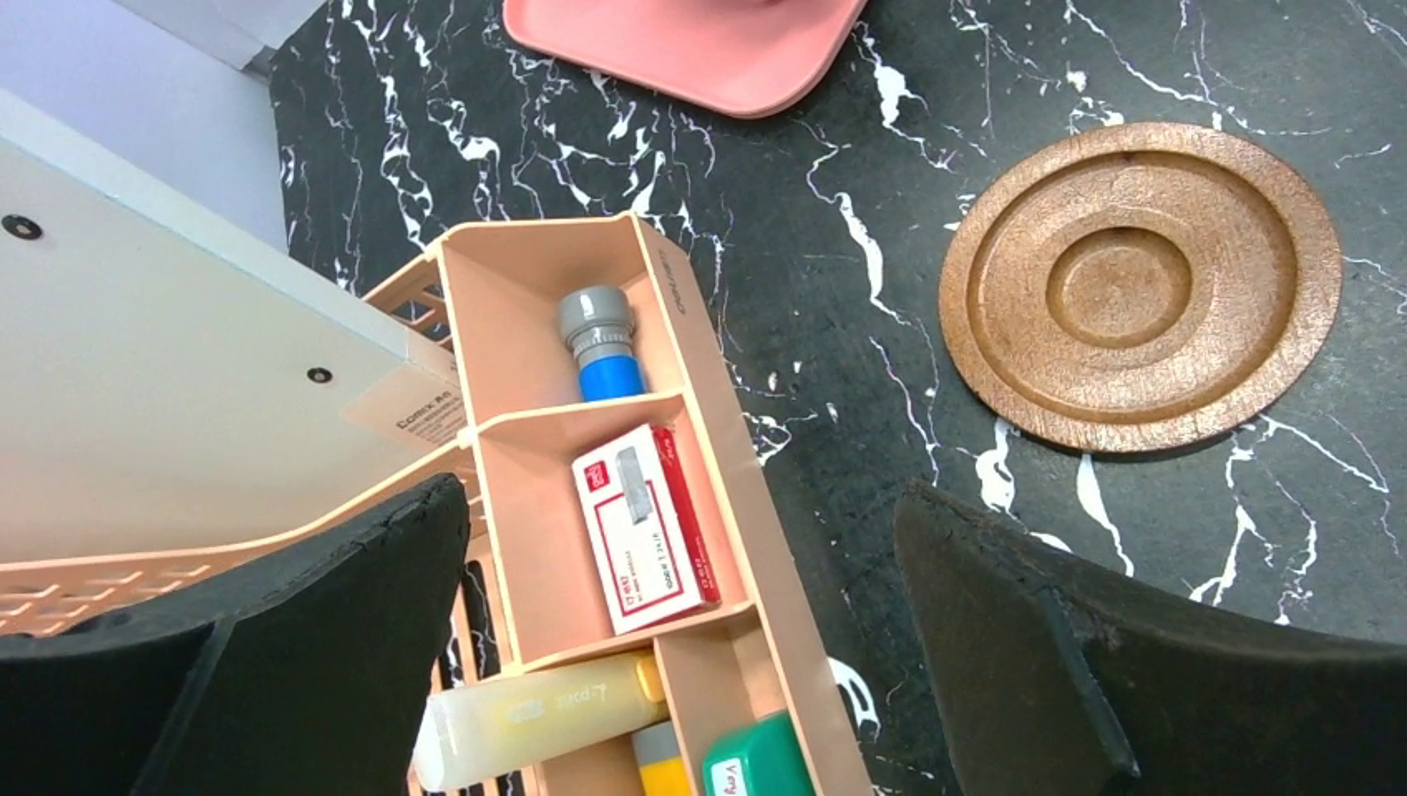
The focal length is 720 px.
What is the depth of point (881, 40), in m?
0.297
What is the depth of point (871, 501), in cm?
26.1
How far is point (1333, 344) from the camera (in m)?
0.204
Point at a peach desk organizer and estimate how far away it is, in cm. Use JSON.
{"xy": [498, 299], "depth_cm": 28.9}
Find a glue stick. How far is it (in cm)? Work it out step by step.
Pixel: (598, 340)
Edges: (572, 351), (633, 336)
Size in the image = √((633 - 572)² + (351 - 336)²) = 63 px
Physical size ≈ 2.7 cm
Distance = focal length × physical size / size in the image = 720 × 2.7 / 63 = 30.9 cm
